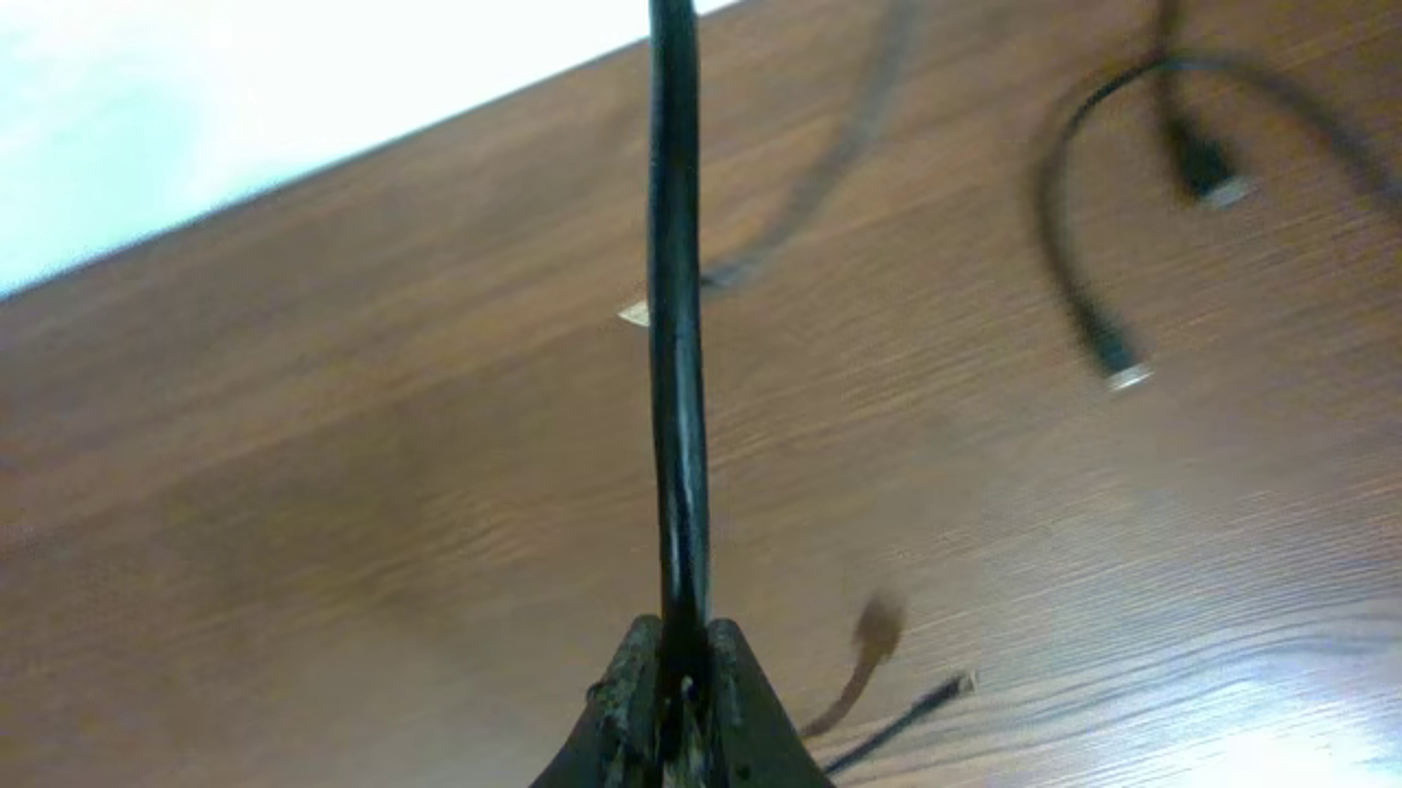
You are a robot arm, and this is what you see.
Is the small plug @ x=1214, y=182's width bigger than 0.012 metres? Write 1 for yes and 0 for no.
1
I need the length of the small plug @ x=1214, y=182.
54 millimetres
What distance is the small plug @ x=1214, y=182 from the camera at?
353 millimetres
